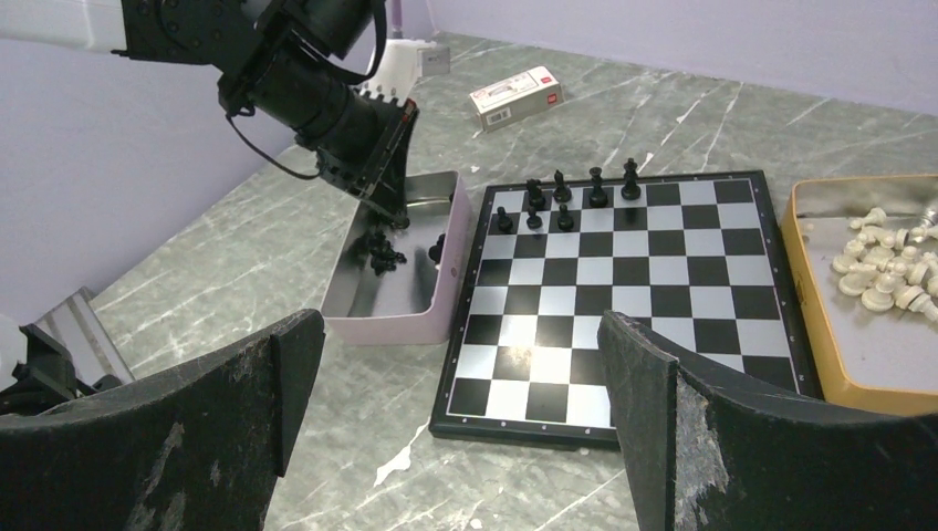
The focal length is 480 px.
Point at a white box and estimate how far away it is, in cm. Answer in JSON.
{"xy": [522, 94], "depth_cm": 62.1}
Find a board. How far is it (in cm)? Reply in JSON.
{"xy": [669, 257], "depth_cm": 42.8}
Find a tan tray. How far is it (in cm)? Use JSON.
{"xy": [874, 349], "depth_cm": 35.1}
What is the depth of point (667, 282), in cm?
41.2
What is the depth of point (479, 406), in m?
0.38
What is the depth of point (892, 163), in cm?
45.3
